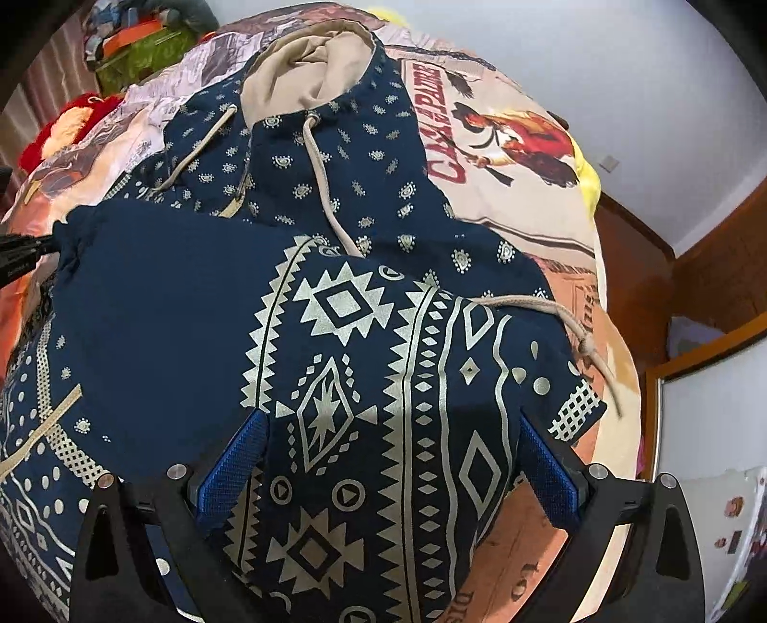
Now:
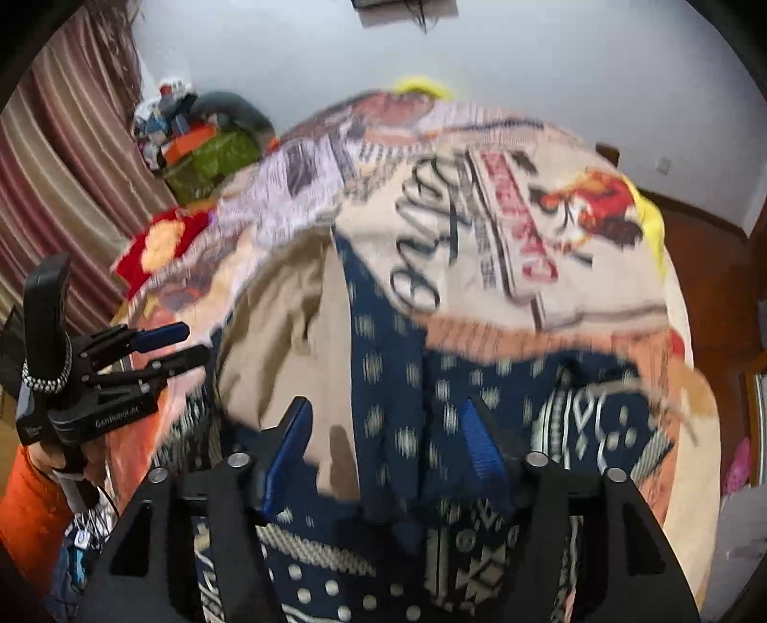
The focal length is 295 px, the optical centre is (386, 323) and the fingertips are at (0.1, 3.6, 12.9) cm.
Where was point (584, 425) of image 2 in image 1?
[476, 343]
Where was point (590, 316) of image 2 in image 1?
[497, 228]
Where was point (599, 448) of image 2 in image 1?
[498, 380]
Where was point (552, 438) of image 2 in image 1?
[425, 346]
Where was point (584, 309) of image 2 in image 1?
[490, 220]
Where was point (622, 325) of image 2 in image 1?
[537, 249]
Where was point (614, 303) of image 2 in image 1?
[529, 227]
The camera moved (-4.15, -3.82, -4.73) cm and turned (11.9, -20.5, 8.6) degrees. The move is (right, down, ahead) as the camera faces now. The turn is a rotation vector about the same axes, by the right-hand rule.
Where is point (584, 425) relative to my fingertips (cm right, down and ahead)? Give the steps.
Match in image 1: (476, 343)
Lens distortion: too large to triangulate
Depth ≈ 13.7 cm
Right of the camera ≈ 11.6 cm
Down from the camera ≈ 6.0 cm
Offset = (right, down, depth) − fingertips = (11.6, 6.0, 13.7) − (0.1, 3.6, 12.9) = (11.5, 2.4, 0.8) cm
Between the fingers? no
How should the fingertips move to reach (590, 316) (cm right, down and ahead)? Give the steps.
Match in image 1: (497, 228)
Lens distortion: too large to triangulate
Depth ≈ 20.4 cm
Right of the camera ≈ 17.1 cm
Down from the camera ≈ -0.6 cm
Offset = (right, down, depth) − fingertips = (17.1, -0.6, 20.4) − (0.1, 3.6, 12.9) = (17.0, -4.2, 7.5) cm
Between the fingers? no
